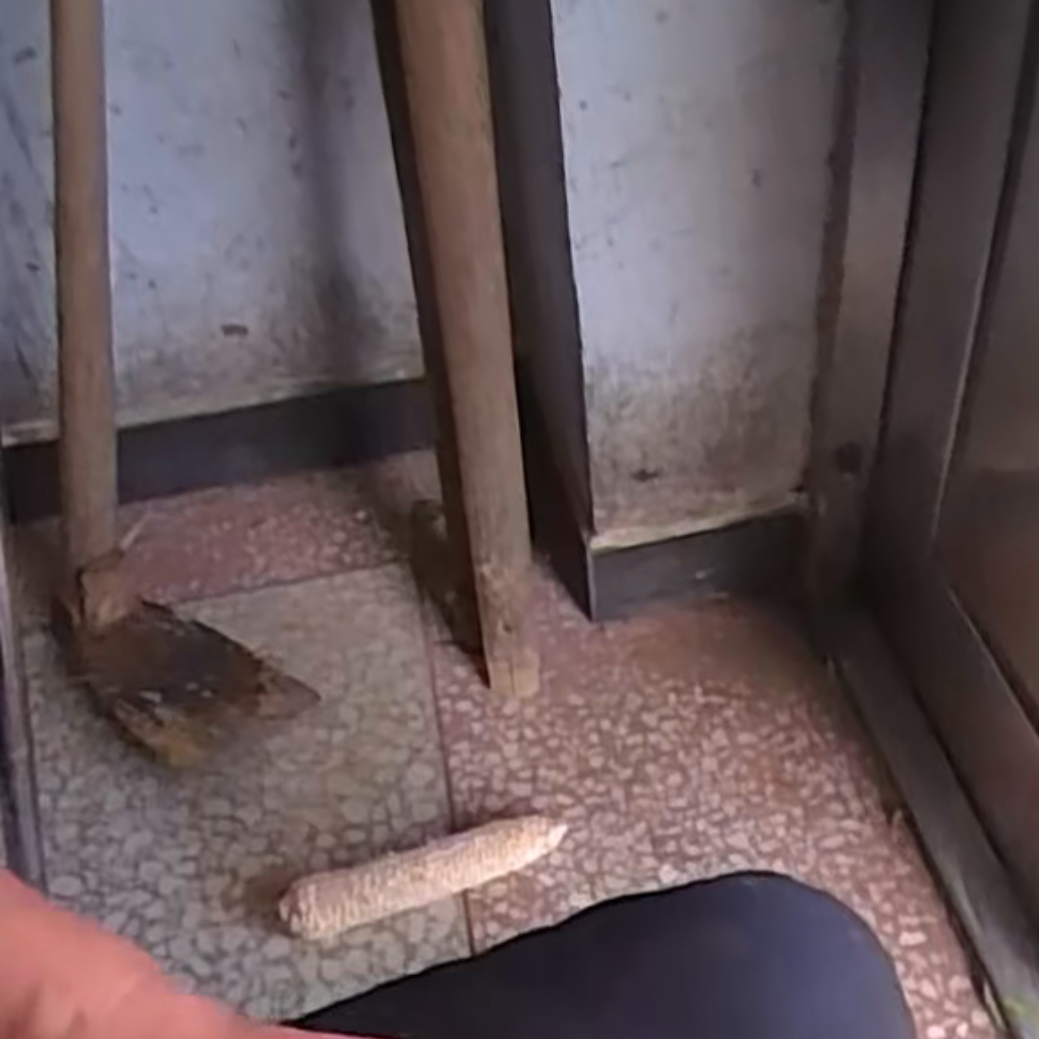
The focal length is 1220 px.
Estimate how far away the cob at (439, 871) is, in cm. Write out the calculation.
Edge pixels: (280, 920), (566, 826)
Real span ≈ 22.9 cm
Apparent span = sqrt((566 - 280)^2 + (920 - 826)^2) = 301 px
Depth = focal length * real span / apparent span = 1220 * 22.9 / 301 = 92.8 cm
